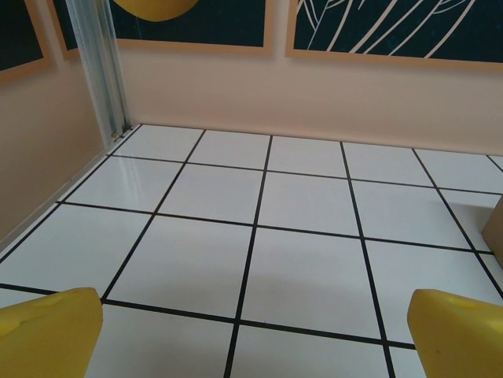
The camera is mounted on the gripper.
the box near (495, 232) forward offset from the fingertips along the gripper's pointing direction (mm) ... 163
end effector lateral offset to the box near (495, 232) (mm) ... 218 to the right
